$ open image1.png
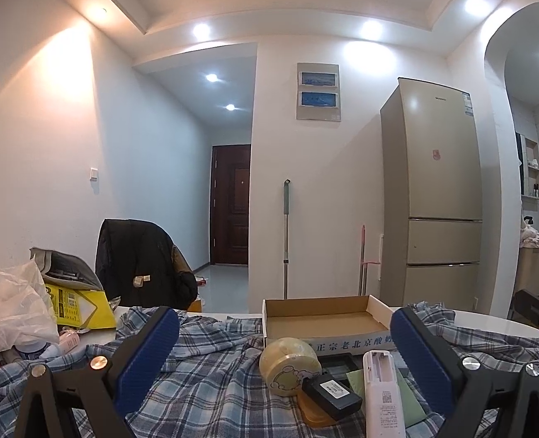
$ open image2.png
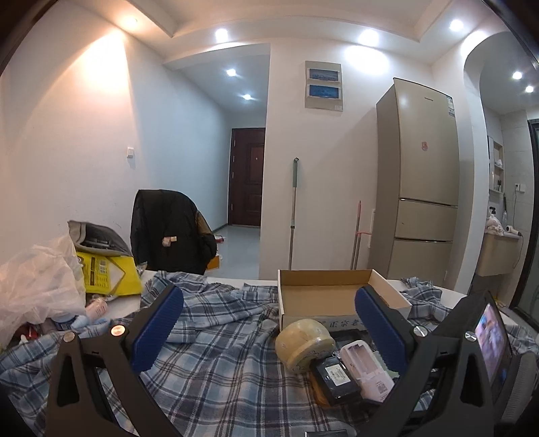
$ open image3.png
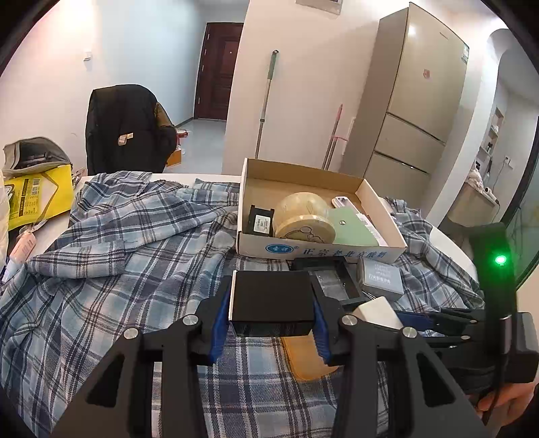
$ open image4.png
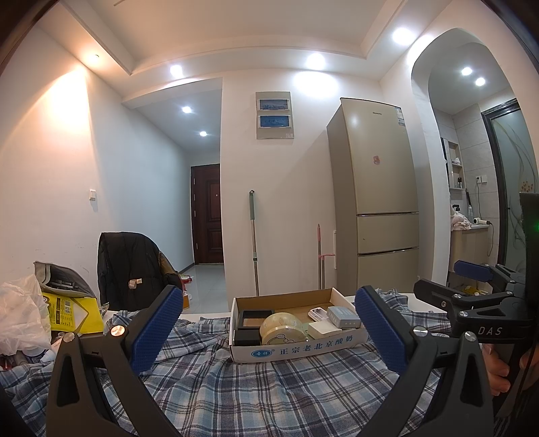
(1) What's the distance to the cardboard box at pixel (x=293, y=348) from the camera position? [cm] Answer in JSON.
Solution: {"estimate_cm": 28.2}
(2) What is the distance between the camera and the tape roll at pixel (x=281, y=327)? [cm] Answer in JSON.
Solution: {"estimate_cm": 27.9}
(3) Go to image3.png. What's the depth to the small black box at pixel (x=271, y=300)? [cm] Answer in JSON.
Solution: {"estimate_cm": 9.5}
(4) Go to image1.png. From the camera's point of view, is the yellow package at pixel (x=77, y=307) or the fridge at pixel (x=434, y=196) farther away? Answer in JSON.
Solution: {"estimate": "fridge"}
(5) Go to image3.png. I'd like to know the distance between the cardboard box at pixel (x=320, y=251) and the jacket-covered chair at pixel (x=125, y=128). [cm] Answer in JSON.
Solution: {"estimate_cm": 131.6}
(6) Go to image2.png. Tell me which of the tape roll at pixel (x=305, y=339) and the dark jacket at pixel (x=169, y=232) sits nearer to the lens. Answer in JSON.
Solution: {"estimate": "tape roll"}
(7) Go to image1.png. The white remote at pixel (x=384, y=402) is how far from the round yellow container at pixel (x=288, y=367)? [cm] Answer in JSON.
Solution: {"estimate_cm": 11.5}
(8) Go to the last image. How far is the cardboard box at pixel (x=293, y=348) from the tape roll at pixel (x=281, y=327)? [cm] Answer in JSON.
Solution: {"estimate_cm": 4.5}
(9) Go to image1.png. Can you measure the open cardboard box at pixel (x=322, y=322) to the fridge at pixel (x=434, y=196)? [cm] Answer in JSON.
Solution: {"estimate_cm": 109.0}
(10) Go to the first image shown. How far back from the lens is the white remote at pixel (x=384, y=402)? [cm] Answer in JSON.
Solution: {"estimate_cm": 19.1}
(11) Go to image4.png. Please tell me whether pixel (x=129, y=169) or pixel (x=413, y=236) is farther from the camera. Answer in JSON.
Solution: {"estimate": "pixel (x=129, y=169)"}
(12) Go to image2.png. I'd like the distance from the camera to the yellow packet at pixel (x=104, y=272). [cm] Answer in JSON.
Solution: {"estimate_cm": 36.9}
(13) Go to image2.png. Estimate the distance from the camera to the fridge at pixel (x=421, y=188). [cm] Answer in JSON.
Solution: {"estimate_cm": 102.9}
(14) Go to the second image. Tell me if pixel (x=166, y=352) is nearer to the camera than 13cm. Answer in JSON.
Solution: {"estimate": false}
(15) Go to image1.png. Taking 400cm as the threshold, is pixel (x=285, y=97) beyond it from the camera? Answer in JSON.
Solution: {"estimate": false}
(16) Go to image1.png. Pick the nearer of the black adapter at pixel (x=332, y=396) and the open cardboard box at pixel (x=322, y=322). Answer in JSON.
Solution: {"estimate": "black adapter"}
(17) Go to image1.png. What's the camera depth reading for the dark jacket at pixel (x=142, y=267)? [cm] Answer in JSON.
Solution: {"estimate_cm": 134.7}
